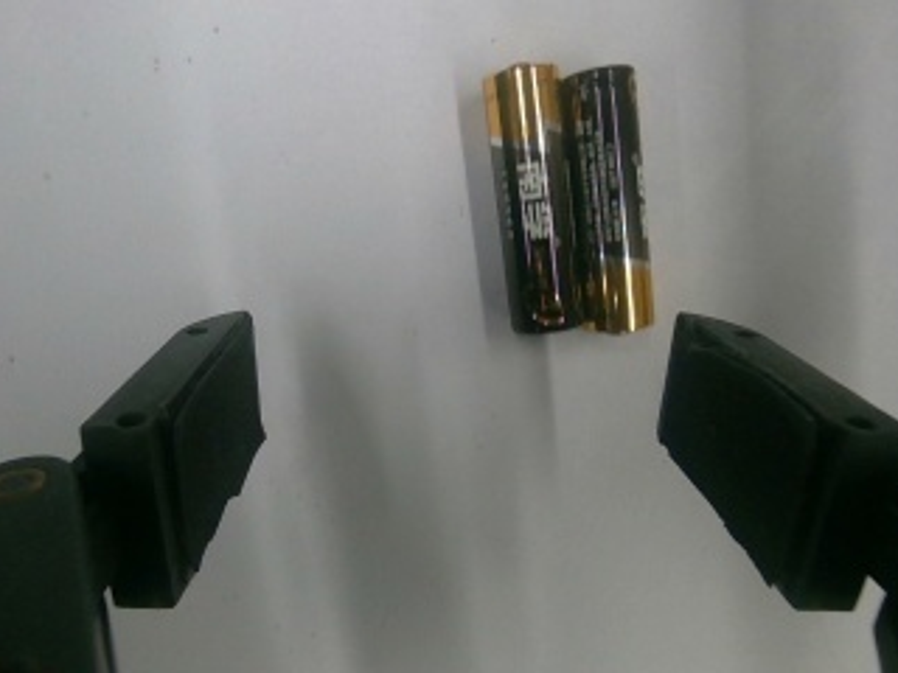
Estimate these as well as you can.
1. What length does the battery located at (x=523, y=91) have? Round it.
5 cm
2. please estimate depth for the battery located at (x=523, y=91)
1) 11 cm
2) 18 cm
1
